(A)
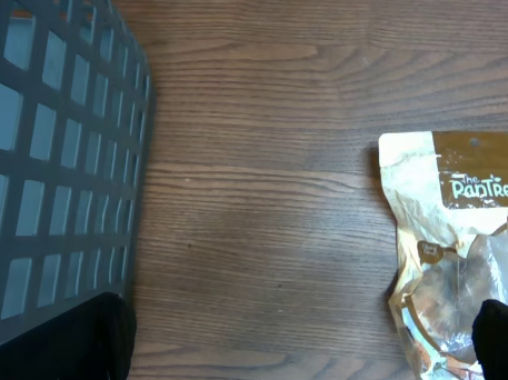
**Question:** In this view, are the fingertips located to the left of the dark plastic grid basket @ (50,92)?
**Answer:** No.

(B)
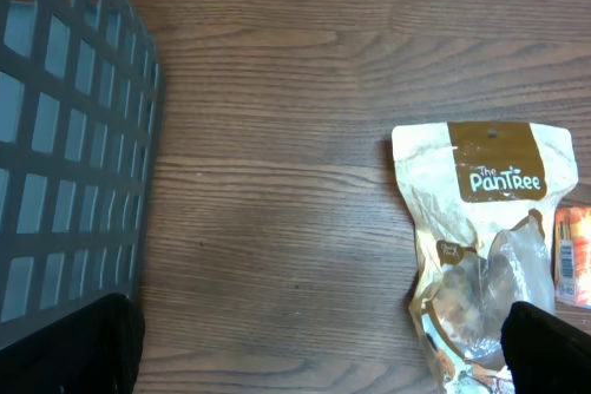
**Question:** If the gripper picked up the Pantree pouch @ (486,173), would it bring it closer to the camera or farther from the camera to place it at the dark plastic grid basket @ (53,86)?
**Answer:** Closer.

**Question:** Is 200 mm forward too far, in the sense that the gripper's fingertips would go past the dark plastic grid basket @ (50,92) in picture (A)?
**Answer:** Yes.

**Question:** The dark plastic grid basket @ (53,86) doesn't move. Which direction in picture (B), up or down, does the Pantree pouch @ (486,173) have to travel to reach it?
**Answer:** Up.

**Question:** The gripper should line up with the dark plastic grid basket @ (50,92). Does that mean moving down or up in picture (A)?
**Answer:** Up.

